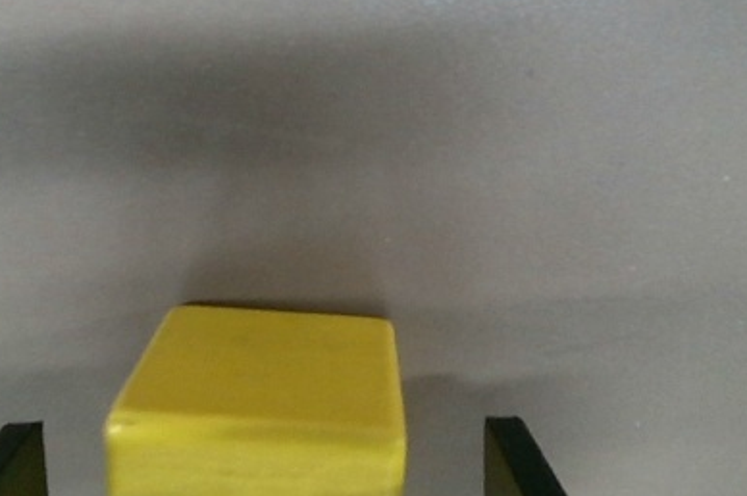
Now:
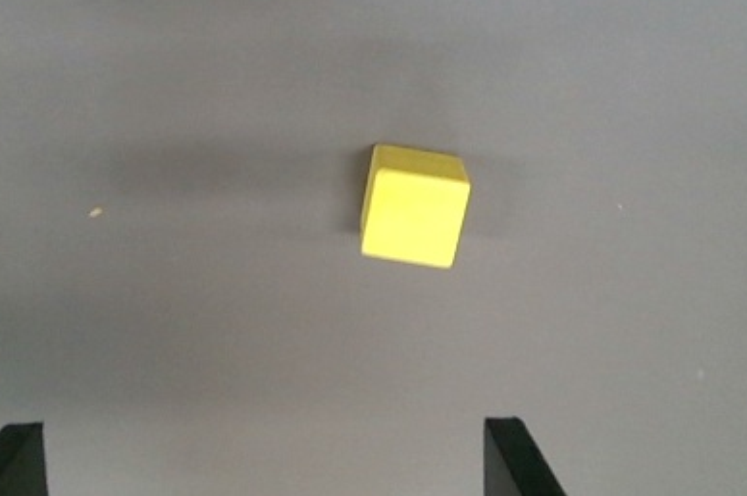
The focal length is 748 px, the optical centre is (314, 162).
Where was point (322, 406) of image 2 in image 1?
out of view
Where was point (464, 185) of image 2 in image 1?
[375, 440]
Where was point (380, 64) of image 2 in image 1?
[139, 114]
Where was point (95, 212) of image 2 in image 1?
out of view
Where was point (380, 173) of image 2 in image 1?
[119, 429]
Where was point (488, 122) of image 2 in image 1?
[436, 231]
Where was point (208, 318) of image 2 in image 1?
out of view
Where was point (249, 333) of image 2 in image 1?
out of view
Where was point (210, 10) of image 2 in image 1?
out of view
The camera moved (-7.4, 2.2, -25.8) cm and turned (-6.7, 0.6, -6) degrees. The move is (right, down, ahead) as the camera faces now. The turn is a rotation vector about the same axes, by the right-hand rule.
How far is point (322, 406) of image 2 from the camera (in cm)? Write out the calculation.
In image 1: out of view, so can't triangulate
Depth by eye ≈ 49.7 cm
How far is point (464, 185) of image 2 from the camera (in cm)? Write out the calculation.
In image 1: (375, 440)
Lens distortion: small
Corrected for the turn = (375, 440) rotated by (6.7, -0.6, 6) degrees = (341, 348)
Disparity in y = 348 - 185 = 163 px
Pixels from centre = 348 - 162 = 186 px
Depth = (focal length × move down - pixels from centre × move ahead) / disparity = (748 × 2.2 - 186 × (-25.8)) / 163 = (1645.6 - (-4798.8)) / 163 = 6444.4 / 163 = 39.5 cm
